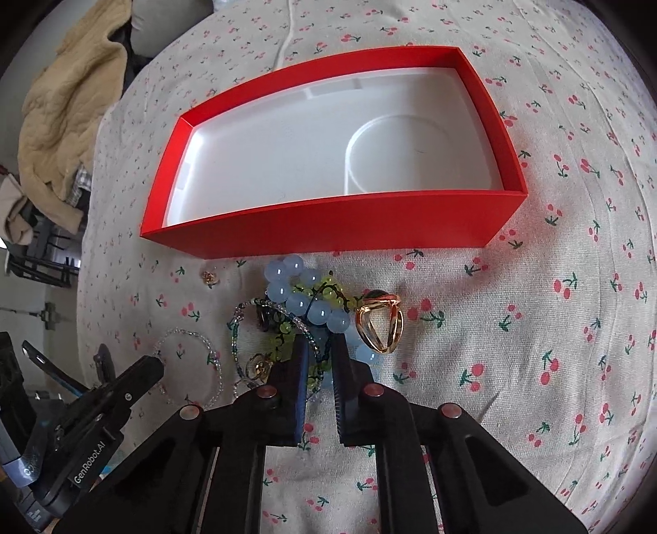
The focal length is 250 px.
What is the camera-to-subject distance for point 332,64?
3.91 inches

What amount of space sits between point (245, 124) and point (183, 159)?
0.159ft

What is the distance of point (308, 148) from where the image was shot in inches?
4.45

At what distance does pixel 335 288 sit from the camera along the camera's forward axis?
12.8 centimetres

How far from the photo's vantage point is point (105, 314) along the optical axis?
0.750 ft

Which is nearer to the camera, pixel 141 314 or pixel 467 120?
pixel 467 120

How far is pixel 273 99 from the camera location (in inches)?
4.74

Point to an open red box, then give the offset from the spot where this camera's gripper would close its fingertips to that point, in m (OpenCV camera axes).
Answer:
(328, 226), offset (0.002, -0.057, -0.030)

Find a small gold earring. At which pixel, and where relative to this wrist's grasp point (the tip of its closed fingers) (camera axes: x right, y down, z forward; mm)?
(209, 277), offset (-76, -37, 28)

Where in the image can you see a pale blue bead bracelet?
(304, 304)

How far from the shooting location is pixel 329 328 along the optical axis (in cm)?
12.0

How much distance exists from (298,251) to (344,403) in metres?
0.086

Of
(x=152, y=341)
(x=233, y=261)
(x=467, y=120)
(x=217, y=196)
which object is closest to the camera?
(x=467, y=120)

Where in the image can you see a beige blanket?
[61,107]

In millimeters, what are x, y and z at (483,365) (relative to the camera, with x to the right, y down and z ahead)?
(77, 42, 97)

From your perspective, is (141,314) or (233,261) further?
(141,314)

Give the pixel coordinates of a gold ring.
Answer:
[379,324]

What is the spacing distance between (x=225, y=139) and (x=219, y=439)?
0.158 meters

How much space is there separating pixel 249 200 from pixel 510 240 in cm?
13.4

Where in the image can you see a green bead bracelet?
(324, 289)

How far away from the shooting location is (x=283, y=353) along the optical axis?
0.131m

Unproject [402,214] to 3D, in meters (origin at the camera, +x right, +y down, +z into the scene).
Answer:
(0.028, -0.022, 0.084)

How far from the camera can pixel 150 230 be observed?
0.120m
